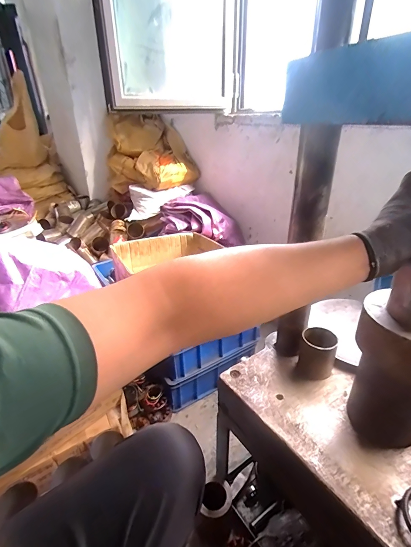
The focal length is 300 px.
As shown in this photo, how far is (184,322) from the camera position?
0.28 m

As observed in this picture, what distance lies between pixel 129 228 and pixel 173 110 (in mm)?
622

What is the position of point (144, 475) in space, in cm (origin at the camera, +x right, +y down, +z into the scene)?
(-8.7, 28.7, 42.7)

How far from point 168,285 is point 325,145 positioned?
1.180ft

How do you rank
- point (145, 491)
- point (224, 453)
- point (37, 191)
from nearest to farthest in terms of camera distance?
point (145, 491) → point (224, 453) → point (37, 191)

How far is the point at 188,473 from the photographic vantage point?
17.32 inches

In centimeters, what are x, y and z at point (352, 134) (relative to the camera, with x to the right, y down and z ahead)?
(48.3, -45.8, 98.9)

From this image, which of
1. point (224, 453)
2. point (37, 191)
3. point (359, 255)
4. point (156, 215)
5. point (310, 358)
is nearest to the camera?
point (359, 255)

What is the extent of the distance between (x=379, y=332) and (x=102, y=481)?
0.46 metres

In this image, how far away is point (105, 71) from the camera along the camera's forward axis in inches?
45.61

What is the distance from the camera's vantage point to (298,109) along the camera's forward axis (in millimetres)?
464

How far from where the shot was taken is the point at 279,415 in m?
0.55

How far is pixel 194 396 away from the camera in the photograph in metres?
1.08

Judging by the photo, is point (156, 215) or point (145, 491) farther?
point (156, 215)

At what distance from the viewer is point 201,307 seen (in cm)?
28.1

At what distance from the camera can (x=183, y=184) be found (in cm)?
167.5

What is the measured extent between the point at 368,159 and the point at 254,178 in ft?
1.70

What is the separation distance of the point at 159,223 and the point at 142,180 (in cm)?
31.8

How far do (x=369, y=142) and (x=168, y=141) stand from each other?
1134mm

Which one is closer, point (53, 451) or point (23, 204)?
point (53, 451)

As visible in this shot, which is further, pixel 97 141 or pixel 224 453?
pixel 97 141

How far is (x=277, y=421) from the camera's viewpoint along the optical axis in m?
0.54

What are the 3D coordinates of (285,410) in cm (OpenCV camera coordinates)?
(14.9, 25.4, 55.7)
